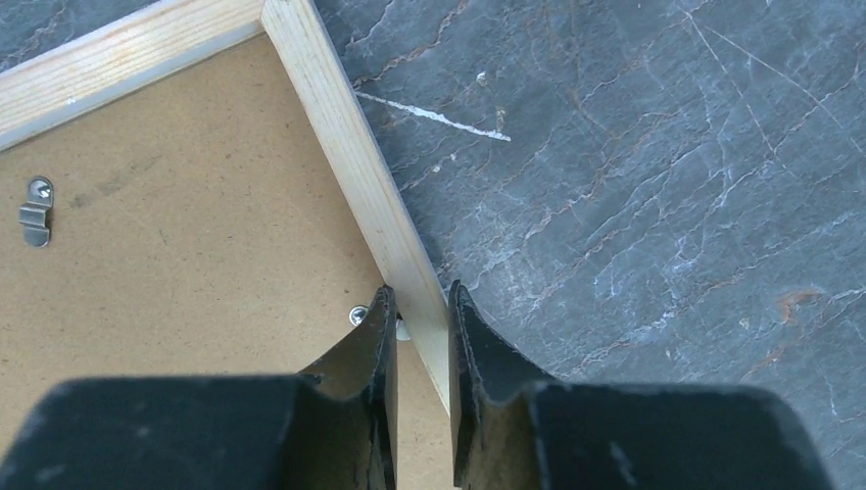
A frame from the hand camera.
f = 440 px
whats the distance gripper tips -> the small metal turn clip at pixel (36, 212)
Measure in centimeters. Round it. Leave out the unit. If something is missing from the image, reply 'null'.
13

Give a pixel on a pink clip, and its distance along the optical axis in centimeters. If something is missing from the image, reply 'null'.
null

